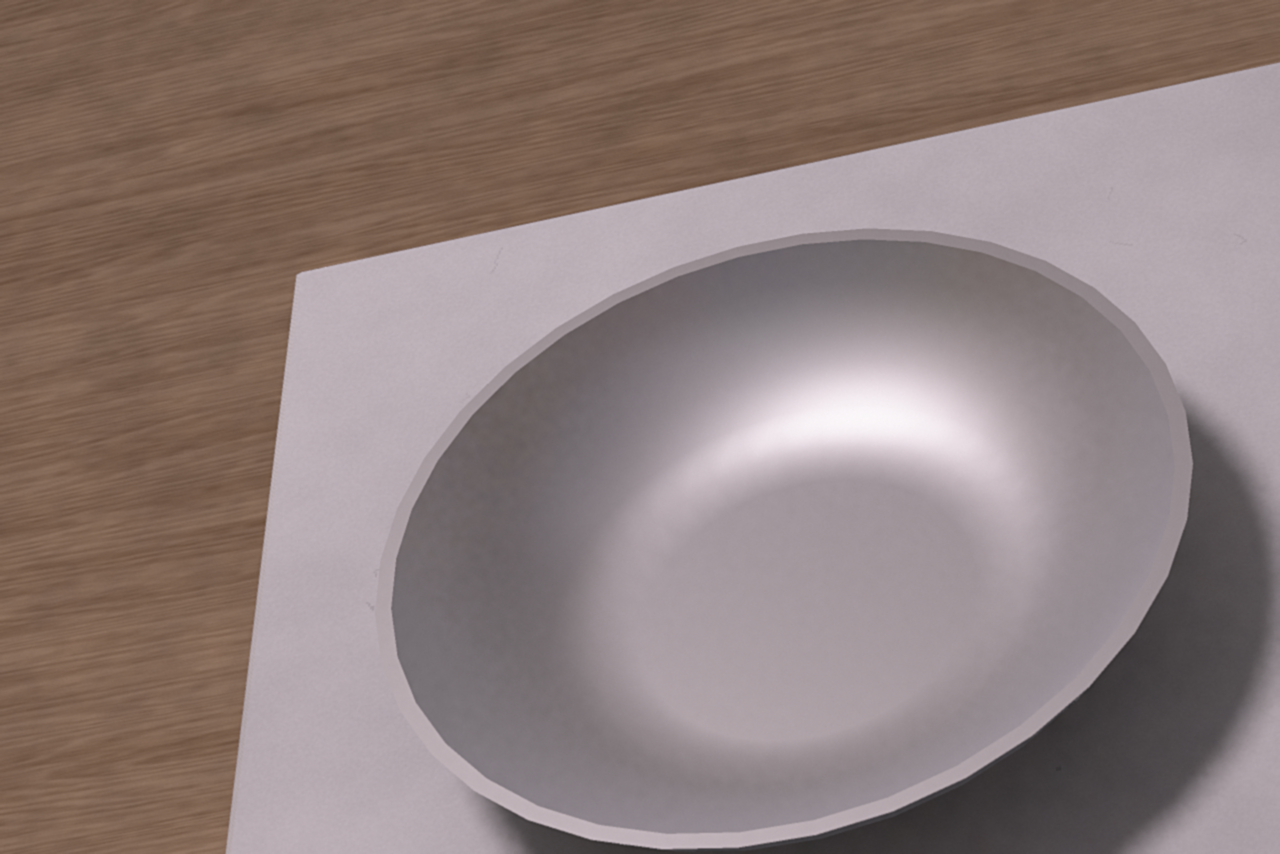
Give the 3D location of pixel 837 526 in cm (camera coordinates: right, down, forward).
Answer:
(3.6, 1.8, 60.8)

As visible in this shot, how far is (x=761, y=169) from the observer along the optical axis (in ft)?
7.075

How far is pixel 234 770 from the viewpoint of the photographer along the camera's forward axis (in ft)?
6.251

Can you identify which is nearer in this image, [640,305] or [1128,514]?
[1128,514]

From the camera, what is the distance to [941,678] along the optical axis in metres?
0.575

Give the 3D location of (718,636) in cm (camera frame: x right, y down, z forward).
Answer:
(1.4, 3.7, 59.7)

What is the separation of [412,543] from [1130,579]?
131 millimetres

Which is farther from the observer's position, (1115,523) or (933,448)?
(933,448)

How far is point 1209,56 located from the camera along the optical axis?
2.112 meters

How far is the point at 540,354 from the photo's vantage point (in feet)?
2.059

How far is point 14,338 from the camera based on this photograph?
2250 millimetres

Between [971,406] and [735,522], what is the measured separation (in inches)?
1.90

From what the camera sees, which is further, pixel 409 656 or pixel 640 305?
pixel 640 305

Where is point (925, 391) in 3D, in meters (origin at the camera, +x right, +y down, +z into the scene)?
(0.053, -0.007, 0.619)

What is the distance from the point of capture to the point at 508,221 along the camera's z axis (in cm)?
219.1

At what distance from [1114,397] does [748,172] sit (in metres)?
1.578

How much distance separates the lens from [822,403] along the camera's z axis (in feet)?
2.058

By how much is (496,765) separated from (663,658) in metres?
0.045

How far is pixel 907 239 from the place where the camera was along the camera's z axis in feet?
2.039

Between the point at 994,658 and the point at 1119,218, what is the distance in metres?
0.116

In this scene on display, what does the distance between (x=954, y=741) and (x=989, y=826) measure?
0.016 m
